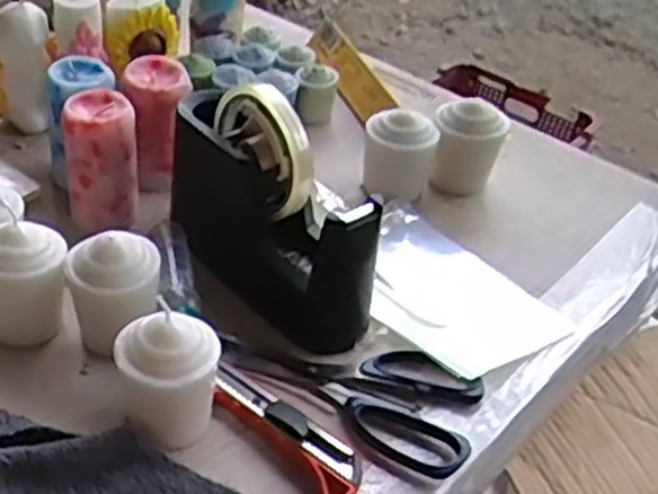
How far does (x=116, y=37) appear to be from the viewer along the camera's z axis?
2.352 ft

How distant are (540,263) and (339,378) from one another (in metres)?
0.221

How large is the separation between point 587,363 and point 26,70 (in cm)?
49.2

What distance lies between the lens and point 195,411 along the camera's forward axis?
0.488m

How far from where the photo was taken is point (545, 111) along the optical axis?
1897 mm

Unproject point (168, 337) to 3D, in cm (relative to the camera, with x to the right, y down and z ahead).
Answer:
(-8.6, 4.9, 45.2)

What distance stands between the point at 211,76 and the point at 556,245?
1.065 ft

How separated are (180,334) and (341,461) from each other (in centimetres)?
11.4

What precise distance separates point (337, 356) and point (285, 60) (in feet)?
1.105

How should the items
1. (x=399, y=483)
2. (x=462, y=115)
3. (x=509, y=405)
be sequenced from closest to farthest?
(x=399, y=483)
(x=509, y=405)
(x=462, y=115)

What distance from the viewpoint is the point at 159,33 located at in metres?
0.734

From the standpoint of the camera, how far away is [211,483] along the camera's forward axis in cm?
46.1

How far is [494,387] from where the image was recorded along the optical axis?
554mm

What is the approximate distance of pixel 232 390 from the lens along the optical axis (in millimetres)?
507

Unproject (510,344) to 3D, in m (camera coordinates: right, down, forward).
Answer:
(0.129, 0.070, 0.627)

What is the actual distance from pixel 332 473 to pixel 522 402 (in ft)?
0.498

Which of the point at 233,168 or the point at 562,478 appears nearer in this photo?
the point at 233,168

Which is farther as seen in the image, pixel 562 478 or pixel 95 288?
pixel 562 478

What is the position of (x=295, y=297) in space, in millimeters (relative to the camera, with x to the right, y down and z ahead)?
(-22, 32, 549)

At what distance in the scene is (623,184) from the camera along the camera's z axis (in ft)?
2.531

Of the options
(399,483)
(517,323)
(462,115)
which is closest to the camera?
(399,483)

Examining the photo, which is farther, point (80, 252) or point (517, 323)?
point (517, 323)

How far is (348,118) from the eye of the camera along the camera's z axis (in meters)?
0.799
